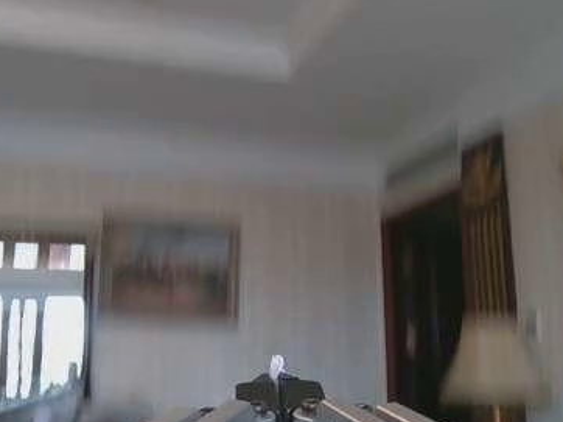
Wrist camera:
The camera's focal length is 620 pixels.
(1) Is the camera more than 6 metres away from the point at (425, 358)? (Y/N)
Solution: N
(2) Is the camera more than 1 metre away from the point at (50, 92)? (Y/N)
Solution: Y
(3) Is the camera more than 1.8 metres away from the point at (216, 301)? (Y/N)
Solution: Y
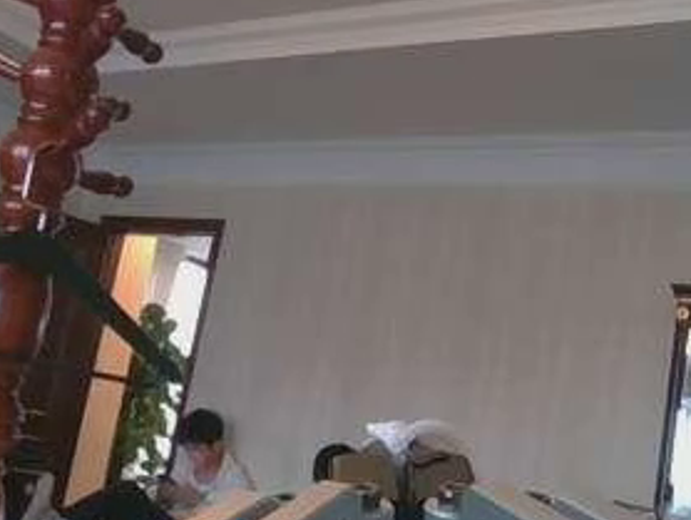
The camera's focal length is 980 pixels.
(4) Is the camera more than 3 metres away from the point at (366, 182)? (Y/N)
Solution: Y
(5) Is the camera more than 2 metres away from the point at (217, 138)? (Y/N)
Solution: Y
(6) Is the camera more than 6 metres away from the point at (560, 192)? (Y/N)
Solution: N
